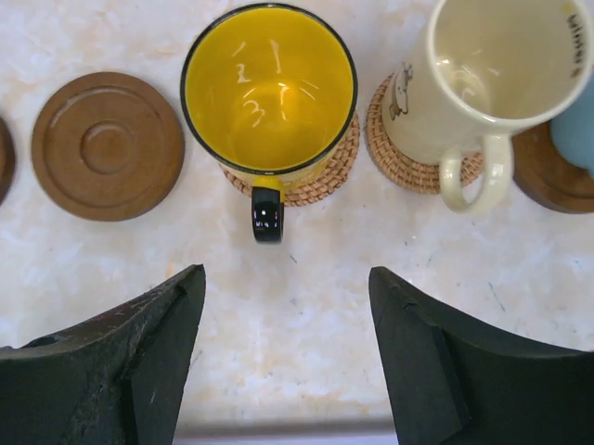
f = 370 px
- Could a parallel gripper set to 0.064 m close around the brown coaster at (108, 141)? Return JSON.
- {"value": false}
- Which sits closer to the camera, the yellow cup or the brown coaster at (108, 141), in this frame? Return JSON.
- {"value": "yellow cup"}
